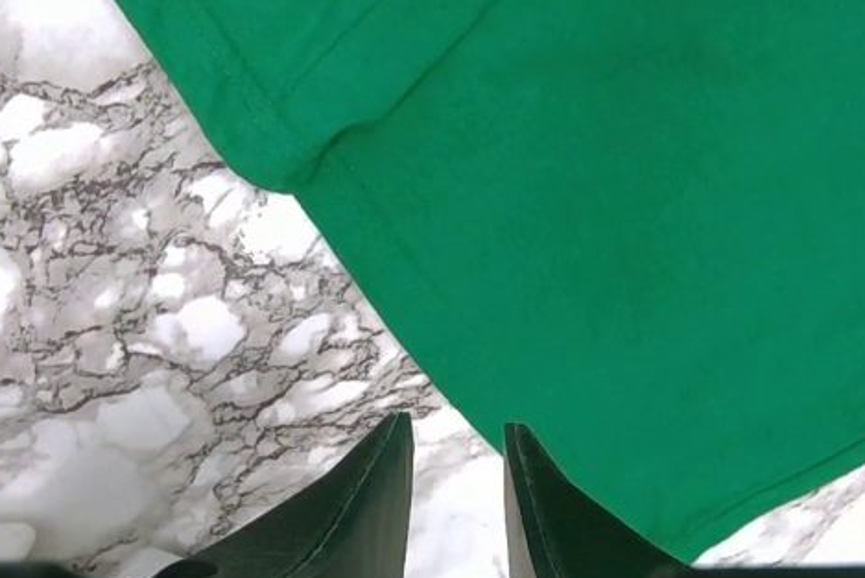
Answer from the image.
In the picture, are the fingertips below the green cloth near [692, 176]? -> yes
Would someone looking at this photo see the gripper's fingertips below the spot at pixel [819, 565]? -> no
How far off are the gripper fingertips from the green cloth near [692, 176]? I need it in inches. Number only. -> 4.6
